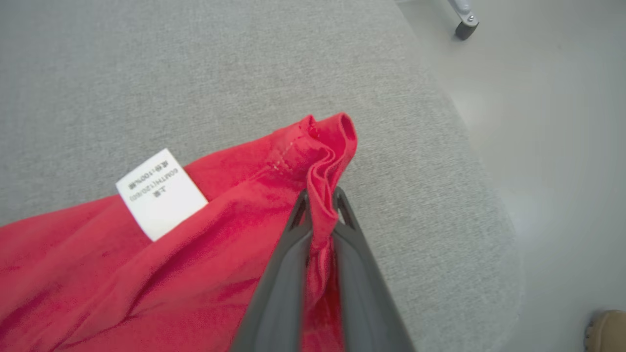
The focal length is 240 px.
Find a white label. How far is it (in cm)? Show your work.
Pixel: (162, 193)
Endpoints: (131, 214), (187, 174)
Size in the image = √((187 − 131)² + (214 − 174)²) = 69 px
Real size ≈ 4.1 cm
Depth = focal length × real size ÷ size in the image = 240 × 4.1 ÷ 69 = 14.3 cm
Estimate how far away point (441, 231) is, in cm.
15.9
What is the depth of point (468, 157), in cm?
18.1
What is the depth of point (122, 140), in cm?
16.5
